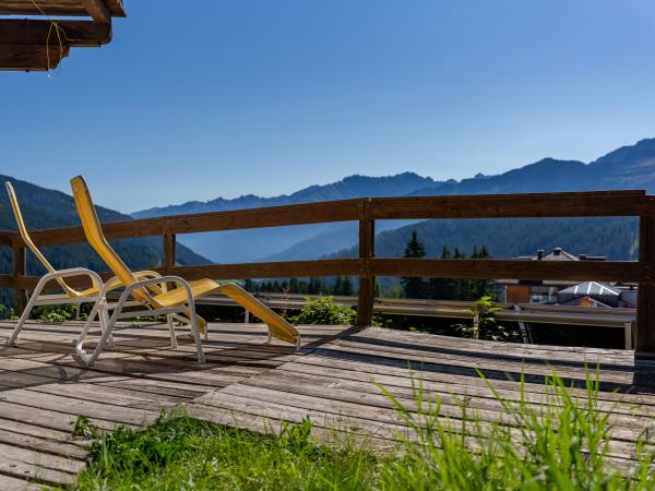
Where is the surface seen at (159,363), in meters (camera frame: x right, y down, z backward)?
(-1.01, 0.72, -3.64)

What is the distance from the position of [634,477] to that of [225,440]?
1268mm

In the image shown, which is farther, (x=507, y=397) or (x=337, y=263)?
(x=337, y=263)

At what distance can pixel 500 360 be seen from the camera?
3.83 meters

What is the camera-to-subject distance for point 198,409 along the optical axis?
2.53 metres

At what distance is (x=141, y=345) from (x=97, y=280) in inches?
25.2

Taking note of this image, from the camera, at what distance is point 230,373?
3311mm

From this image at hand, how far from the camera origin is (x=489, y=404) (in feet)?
8.82

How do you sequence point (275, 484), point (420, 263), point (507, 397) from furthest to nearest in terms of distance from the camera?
1. point (420, 263)
2. point (507, 397)
3. point (275, 484)

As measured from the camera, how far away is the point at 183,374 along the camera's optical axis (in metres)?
3.29

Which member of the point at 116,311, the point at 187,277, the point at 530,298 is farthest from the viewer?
the point at 530,298

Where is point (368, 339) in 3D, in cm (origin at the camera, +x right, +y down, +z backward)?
(30, 69, -440)

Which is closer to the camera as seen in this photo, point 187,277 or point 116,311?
point 116,311

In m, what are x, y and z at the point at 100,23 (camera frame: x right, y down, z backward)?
(-1.71, -1.68, -4.54)

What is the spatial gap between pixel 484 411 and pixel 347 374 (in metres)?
0.93

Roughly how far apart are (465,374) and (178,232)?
3.33 metres

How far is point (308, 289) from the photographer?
3456 centimetres

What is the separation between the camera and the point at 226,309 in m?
8.58

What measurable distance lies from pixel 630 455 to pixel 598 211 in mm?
2296

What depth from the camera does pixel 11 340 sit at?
4340 millimetres

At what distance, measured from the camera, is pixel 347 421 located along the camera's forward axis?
2.36 metres

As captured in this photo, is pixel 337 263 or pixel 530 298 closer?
pixel 337 263

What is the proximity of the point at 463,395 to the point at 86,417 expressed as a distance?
1659 mm
